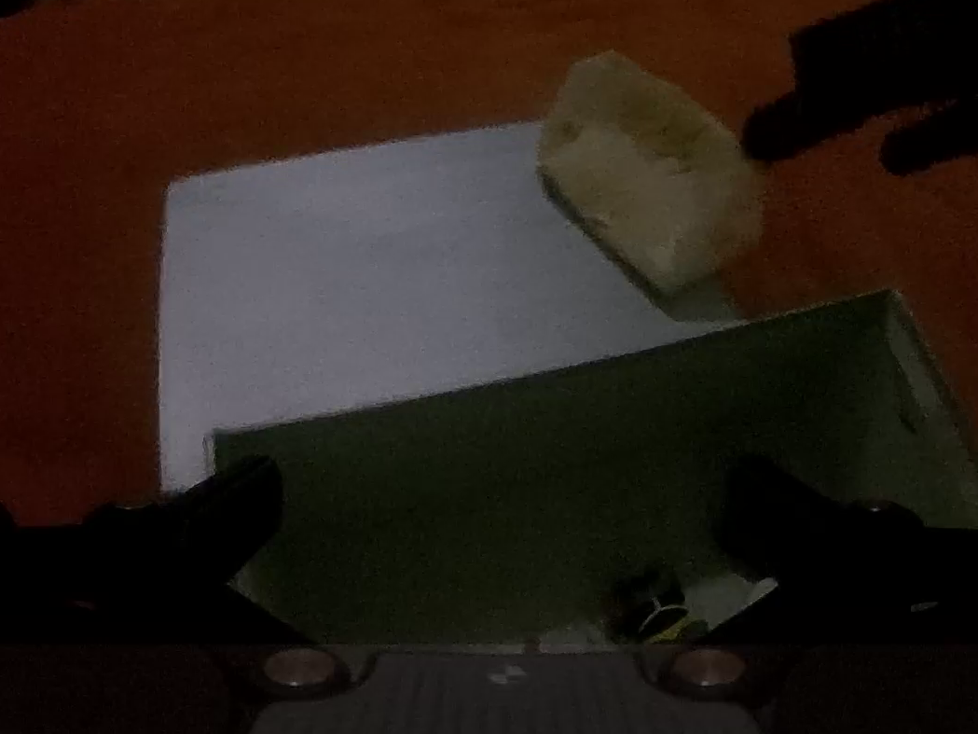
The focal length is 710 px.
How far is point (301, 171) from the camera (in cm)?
48.6
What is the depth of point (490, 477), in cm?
37.6
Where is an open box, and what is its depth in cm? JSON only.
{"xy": [923, 370], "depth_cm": 31.9}
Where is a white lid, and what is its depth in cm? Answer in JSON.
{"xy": [363, 267], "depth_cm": 44.0}
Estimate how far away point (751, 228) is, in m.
0.433
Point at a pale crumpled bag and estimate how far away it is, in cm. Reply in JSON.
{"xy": [648, 173], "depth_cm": 43.8}
